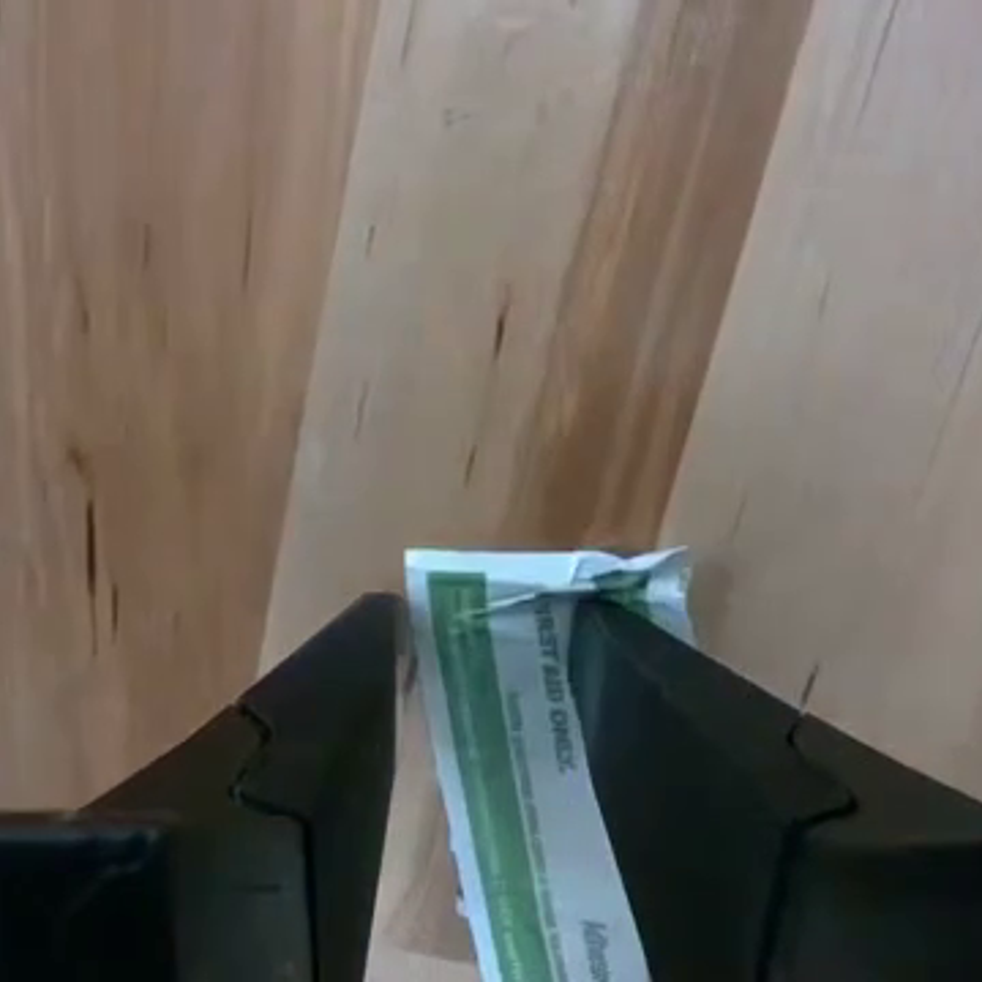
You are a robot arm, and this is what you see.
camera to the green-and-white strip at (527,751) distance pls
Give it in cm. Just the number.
10.1
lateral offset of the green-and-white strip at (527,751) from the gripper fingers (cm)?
right: 0.3
